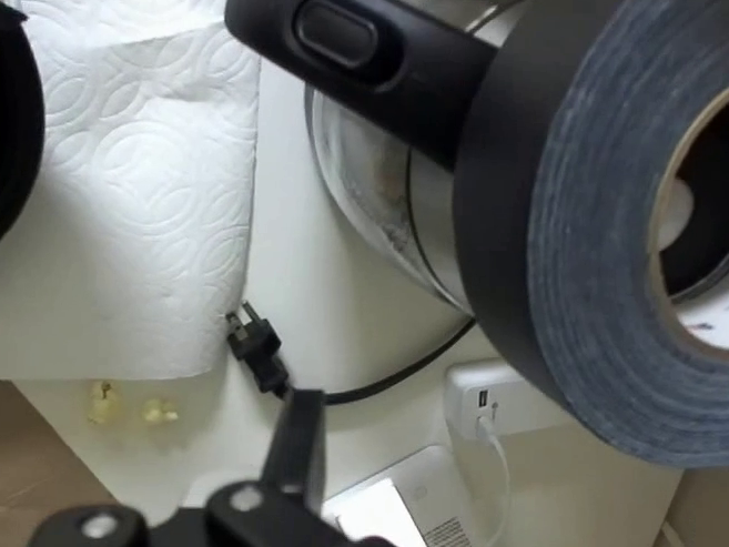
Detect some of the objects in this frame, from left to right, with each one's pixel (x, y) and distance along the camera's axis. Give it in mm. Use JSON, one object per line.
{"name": "popcorn piece", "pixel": [155, 412], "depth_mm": 487}
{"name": "white power adapter", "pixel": [493, 390], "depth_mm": 532}

